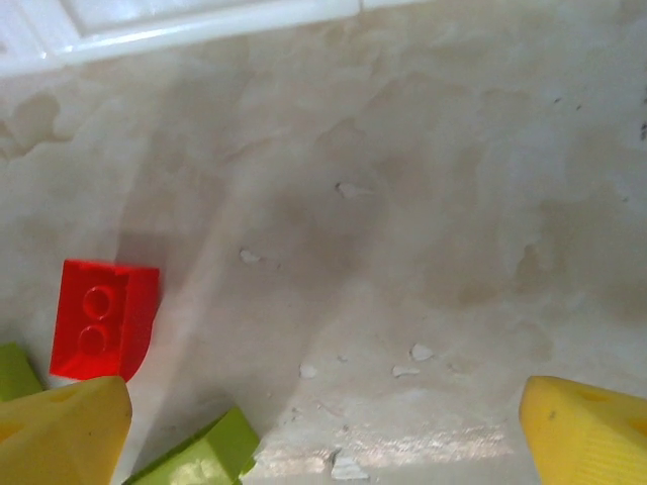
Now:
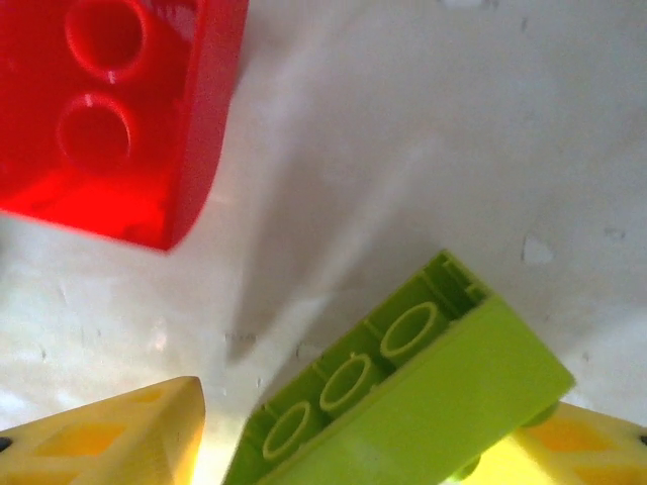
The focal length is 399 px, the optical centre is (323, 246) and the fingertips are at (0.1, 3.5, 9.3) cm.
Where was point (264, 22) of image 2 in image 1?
[172, 273]
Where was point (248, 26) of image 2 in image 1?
[164, 277]
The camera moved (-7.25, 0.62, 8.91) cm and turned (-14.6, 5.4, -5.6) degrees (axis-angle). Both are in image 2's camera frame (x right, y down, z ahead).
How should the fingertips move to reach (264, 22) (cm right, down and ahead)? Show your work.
In image 1: (172, 273)
Lens distortion: small
Without the rotation = (172, 273) rotated by (14.6, -5.4, 5.6) degrees = (127, 152)
Parallax in x = 127 - 264 = -137 px
Pixels from centre = 127 - 323 = -196 px
Depth = (focal length * move right - pixels from centre * move ahead) / parallax = (399 * (-7.25) - (-196) * 8.91) / (-137) = (-2892.75 - (-1746.36)) / (-137) = -1146.39 / (-137) = 8.4 cm
Right of the camera = (x - centre x) * depth / focal length = (264 - 323) * 8.4 / 399 = -1.2 cm
Down from the camera = (y - centre y) * depth / focal length = (22 - 246) * 8.4 / 399 = -4.7 cm
Offset = (right, down, depth) - fingertips = (-1.2, -4.7, 8.4) - (0.1, 3.5, 9.3) = (-1.3, -8.2, -0.9) cm
Would the fingertips close on that exact spot? no
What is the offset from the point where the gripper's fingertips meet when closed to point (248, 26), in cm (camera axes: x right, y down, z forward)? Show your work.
In image 1: (164, 277)
Lens distortion: small
Without the rotation = (164, 277) rotated by (14.6, -5.4, 5.6) degrees = (118, 155)
Parallax in x = 118 - 248 = -130 px
Pixels from centre = 118 - 323 = -205 px
Depth = (focal length * move right - pixels from centre * move ahead) / parallax = (399 * (-7.25) - (-205) * 8.91) / (-130) = (-2892.75 - (-1826.55)) / (-130) = -1066.2 / (-130) = 8.2 cm
Right of the camera = (x - centre x) * depth / focal length = (248 - 323) * 8.2 / 399 = -1.5 cm
Down from the camera = (y - centre y) * depth / focal length = (26 - 246) * 8.2 / 399 = -4.5 cm
Offset = (right, down, depth) - fingertips = (-1.5, -4.5, 8.2) - (0.1, 3.5, 9.3) = (-1.6, -8.0, -1.1) cm
Would the fingertips close on that exact spot? no
